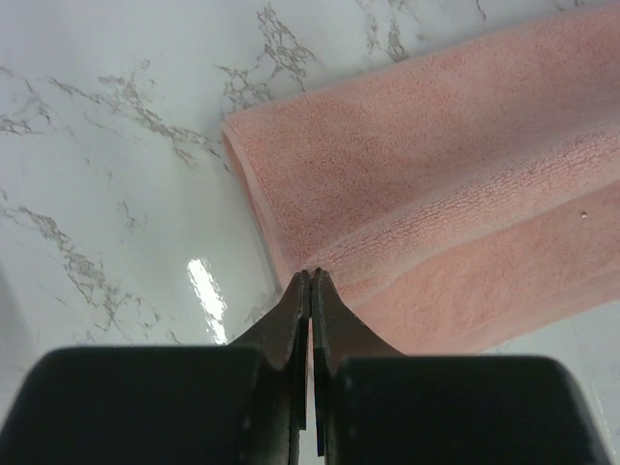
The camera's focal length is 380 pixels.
From the surface at (573, 215), how far is the surface at (15, 296)? I need it in meters. Round it.
=> around 0.39 metres
From the surface at (480, 301), how far is the surface at (577, 63)? I need it in meters. Round it.
=> around 0.19 metres
From the surface at (412, 318), how far is the surface at (273, 193)? I need it in meters. Round it.
=> around 0.13 metres
Quick sanity check: the surface at (338, 54) more than 0.41 metres out from the camera?
=> no
What distance separates the surface at (273, 193) from the camera? I need it in meters. Round it.
=> around 0.23 metres
the depth at the surface at (480, 301)? I need it in meters. Round it.
=> around 0.28 metres
